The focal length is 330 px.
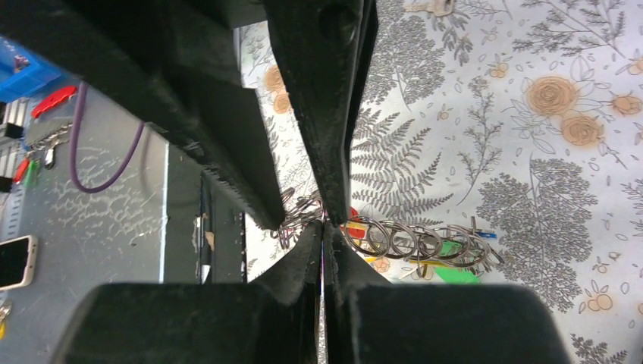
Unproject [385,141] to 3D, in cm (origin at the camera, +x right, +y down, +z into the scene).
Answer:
(6.5, -4.7, 35.0)

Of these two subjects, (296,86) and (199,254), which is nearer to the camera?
(296,86)

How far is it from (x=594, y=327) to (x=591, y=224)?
0.259ft

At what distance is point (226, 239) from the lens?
0.397 m

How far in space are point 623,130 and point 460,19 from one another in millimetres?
185

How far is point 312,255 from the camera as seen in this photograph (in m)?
0.099

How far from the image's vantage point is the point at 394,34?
37.5 cm

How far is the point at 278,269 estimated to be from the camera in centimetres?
8.8

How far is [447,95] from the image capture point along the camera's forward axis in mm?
335

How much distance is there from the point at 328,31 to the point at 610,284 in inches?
12.07

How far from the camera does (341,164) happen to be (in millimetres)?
103

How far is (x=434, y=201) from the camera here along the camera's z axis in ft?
1.036

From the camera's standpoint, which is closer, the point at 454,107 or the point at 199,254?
the point at 454,107

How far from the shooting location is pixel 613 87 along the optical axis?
0.924ft

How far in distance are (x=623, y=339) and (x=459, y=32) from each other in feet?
1.007

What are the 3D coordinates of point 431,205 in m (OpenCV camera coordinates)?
(0.103, 0.019, 0.316)

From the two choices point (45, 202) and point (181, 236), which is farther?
point (45, 202)

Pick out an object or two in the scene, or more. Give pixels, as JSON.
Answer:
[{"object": "chain", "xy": [409, 241]}]
